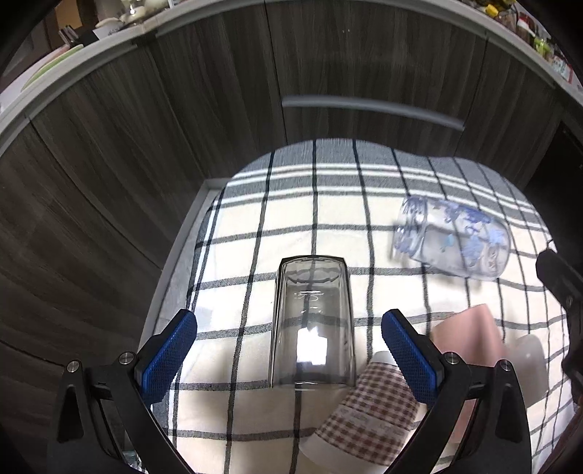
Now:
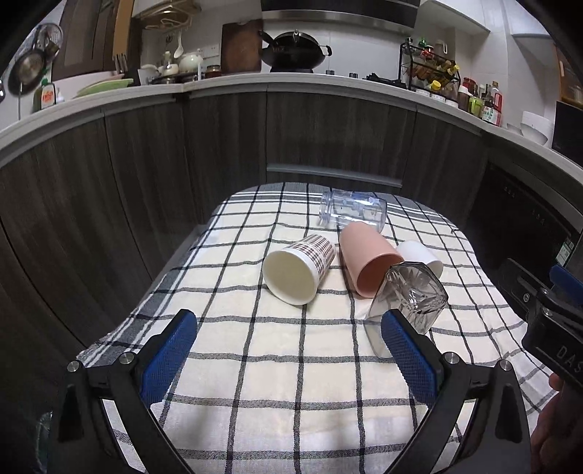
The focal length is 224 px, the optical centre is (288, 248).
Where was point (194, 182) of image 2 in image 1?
[190, 135]
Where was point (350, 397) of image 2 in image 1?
out of view
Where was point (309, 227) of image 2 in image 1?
[375, 266]
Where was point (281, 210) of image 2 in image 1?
[321, 220]
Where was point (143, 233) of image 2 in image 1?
[135, 225]
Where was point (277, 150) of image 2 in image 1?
[294, 79]
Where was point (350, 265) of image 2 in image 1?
hidden
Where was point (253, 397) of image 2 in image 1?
out of view
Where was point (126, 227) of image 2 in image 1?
[110, 230]
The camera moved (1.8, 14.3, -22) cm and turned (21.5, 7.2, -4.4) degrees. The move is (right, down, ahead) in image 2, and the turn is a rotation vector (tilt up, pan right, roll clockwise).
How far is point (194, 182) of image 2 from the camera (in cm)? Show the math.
Same point in image 1: (190, 135)
Lens distortion: too large to triangulate
Depth by eye ~ 98.2 cm
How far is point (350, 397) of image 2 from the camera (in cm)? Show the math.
Same point in image 1: out of view, so can't triangulate
Depth by eye ~ 17.7 cm
